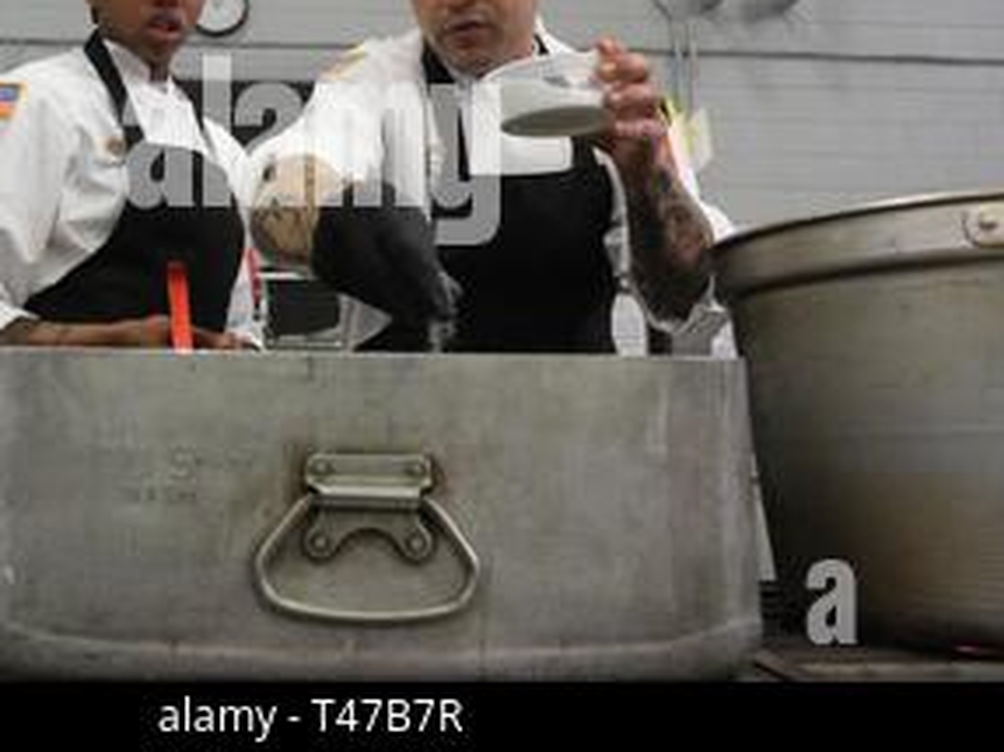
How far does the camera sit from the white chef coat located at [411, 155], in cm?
181.5 centimetres

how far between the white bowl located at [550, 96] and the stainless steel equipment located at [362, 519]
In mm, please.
486 millimetres

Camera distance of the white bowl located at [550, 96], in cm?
148.9 centimetres

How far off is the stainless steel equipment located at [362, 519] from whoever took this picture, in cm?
117.7 centimetres

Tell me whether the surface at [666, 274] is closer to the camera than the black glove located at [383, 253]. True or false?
false

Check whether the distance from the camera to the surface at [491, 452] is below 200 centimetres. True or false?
true

